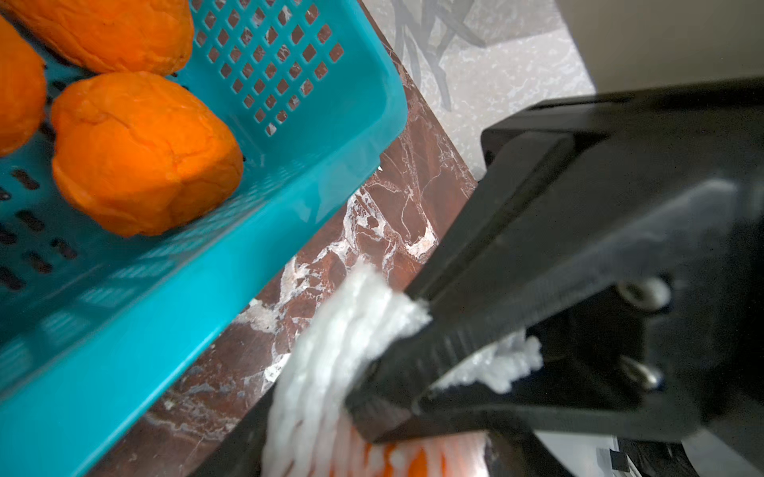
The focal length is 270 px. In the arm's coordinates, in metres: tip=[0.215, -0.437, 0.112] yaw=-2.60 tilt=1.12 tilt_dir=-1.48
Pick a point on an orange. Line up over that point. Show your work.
Orange: pixel (147, 159)
Where the gripper would land: (380, 388)
Gap right in the picture: about -0.085 m
Gap up in the picture: about 0.071 m
Picture right, in the arm's axes = (cos(yaw), sin(yaw)) = (cos(-2.60), sin(-2.60)) = (-0.857, -0.516)
Picture up, in the arm's axes = (-sin(yaw), cos(yaw)) = (0.516, -0.857)
Move = gap right * picture right + gap up * picture up = -0.085 * (-0.857, -0.516) + 0.071 * (0.516, -0.857) = (0.109, -0.017) m
New position = tip + move = (0.215, -0.437) + (0.109, -0.017) = (0.324, -0.454) m
Distance to move = sqrt(0.109^2 + (-0.017)^2) = 0.110 m
Lined up before moving (within 0.02 m)? 0.110 >= 0.02, so no
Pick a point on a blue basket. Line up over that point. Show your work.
Blue basket: pixel (184, 289)
Where the gripper would land: (380, 388)
Gap right in the picture: about -0.065 m
Gap up in the picture: about 0.019 m
Picture right, in the arm's axes = (cos(yaw), sin(yaw)) = (cos(-2.60), sin(-2.60)) = (-0.857, -0.516)
Picture up, in the arm's axes = (-sin(yaw), cos(yaw)) = (0.516, -0.857)
Move = gap right * picture right + gap up * picture up = -0.065 * (-0.857, -0.516) + 0.019 * (0.516, -0.857) = (0.066, 0.017) m
New position = tip + move = (0.215, -0.437) + (0.066, 0.017) = (0.281, -0.420) m
Distance to move = sqrt(0.066^2 + 0.017^2) = 0.068 m
Lined up before moving (within 0.02 m)? 0.068 >= 0.02, so no
